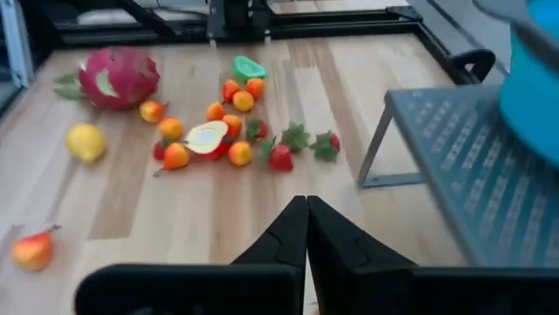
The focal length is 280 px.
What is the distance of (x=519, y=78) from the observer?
0.186m

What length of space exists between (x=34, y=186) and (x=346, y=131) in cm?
41.1

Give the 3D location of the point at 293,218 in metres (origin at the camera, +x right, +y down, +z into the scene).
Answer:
(0.004, 0.017, 0.081)

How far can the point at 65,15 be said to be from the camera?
573 mm

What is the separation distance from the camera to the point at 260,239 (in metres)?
0.069

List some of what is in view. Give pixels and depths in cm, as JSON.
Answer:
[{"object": "pink dragon fruit", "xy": [118, 78], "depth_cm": 37.9}]

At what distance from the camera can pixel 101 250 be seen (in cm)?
29.7

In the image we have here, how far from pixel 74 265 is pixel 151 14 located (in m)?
0.445

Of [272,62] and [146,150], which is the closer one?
[146,150]

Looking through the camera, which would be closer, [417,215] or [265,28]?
[417,215]

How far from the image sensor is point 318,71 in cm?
50.6

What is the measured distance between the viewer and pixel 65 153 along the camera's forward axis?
382 millimetres

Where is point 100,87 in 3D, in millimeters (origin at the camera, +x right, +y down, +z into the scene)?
(-242, -96, 381)

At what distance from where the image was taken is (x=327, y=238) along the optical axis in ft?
0.233

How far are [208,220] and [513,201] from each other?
0.272 metres

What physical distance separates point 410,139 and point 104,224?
327 mm

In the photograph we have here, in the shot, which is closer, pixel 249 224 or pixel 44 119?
pixel 249 224

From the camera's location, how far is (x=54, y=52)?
54.4 centimetres
